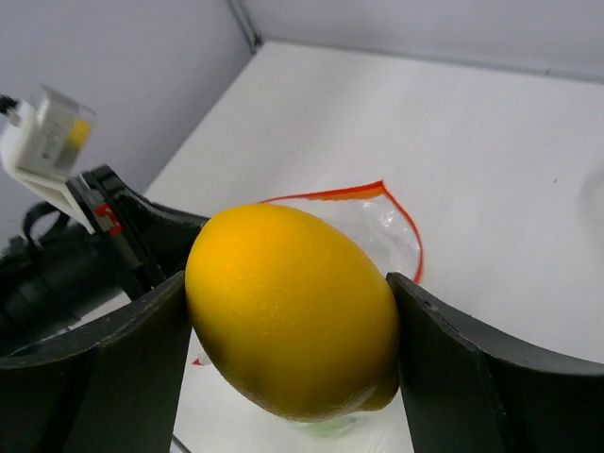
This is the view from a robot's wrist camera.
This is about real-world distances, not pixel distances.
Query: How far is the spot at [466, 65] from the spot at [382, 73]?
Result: roughly 5.5 inches
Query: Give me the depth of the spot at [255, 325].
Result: roughly 4.1 inches
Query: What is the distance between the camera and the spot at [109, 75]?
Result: roughly 26.3 inches
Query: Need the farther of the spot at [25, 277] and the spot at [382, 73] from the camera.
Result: the spot at [382, 73]
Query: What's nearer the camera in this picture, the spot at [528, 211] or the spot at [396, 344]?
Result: the spot at [396, 344]
